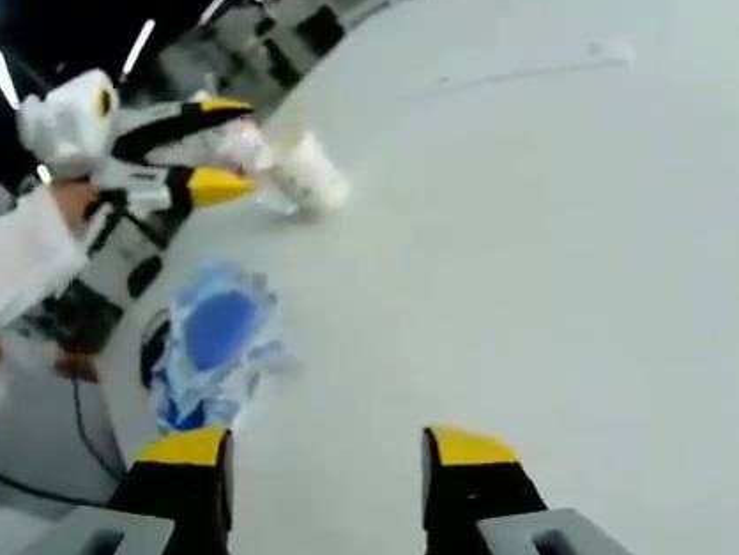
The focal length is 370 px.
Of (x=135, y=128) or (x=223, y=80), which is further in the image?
(x=223, y=80)

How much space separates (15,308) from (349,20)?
291.4cm

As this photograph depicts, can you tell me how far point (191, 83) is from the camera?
11.452ft

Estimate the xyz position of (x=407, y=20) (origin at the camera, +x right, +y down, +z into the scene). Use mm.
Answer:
(104, -562, 683)

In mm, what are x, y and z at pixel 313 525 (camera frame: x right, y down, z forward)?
(-28, 150, 188)

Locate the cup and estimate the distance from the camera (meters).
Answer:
(312, 175), 0.351 meters

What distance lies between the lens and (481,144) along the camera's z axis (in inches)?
12.09

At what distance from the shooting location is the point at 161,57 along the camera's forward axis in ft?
10.53

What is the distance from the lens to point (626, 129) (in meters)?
0.22

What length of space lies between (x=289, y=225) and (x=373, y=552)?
345 millimetres

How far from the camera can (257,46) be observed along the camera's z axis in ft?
11.13

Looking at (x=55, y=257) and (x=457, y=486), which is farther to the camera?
(x=55, y=257)

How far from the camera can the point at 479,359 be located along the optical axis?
20.2cm

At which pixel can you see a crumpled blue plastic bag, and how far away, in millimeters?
(213, 340), 306 millimeters

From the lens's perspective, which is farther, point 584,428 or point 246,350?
point 246,350

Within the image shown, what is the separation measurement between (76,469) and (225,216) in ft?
1.43

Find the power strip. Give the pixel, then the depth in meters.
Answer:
(527,69), 0.331 meters

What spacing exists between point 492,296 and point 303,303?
0.544 ft

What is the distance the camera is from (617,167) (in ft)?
0.69

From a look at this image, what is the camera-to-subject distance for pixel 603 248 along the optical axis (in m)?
0.19
